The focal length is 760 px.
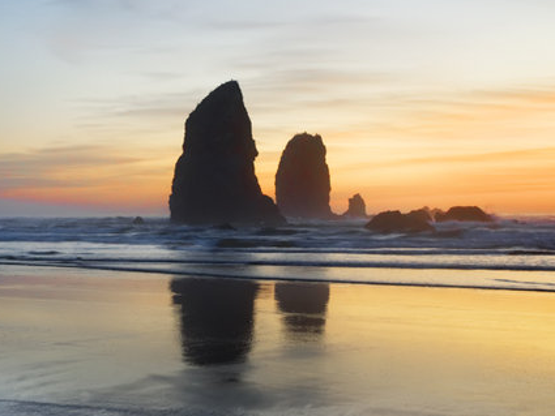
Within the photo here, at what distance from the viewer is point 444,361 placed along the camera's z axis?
989 cm

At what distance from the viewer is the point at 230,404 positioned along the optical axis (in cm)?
734

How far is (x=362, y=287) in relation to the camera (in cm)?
1983

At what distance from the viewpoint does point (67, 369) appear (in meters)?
8.73

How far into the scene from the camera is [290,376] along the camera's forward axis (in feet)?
28.9

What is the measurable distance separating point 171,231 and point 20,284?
178 feet

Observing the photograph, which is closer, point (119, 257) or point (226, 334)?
point (226, 334)

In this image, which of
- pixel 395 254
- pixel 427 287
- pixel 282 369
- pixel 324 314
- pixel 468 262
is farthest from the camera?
pixel 395 254

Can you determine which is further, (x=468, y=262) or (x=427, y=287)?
(x=468, y=262)

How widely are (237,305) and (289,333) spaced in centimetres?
374

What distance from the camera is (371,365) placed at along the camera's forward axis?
374 inches

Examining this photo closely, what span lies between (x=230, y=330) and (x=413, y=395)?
4.86 m

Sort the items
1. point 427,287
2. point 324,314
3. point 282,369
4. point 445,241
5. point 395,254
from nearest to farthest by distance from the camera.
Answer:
point 282,369 < point 324,314 < point 427,287 < point 395,254 < point 445,241

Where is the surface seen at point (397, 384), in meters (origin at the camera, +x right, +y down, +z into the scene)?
(1.28, 1.90, 8.49)

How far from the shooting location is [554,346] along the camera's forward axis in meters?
11.3

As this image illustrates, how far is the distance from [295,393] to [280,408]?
71 centimetres

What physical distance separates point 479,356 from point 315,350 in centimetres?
213

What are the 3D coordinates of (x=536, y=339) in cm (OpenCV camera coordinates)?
(383, 196, 1186)

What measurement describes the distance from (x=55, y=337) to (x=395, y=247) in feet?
106

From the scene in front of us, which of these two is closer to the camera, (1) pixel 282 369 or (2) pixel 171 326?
(1) pixel 282 369

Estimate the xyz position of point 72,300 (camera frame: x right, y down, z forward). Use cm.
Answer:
(-429, 195, 1575)

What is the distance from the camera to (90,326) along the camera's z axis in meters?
12.2

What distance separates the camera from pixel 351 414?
711 cm
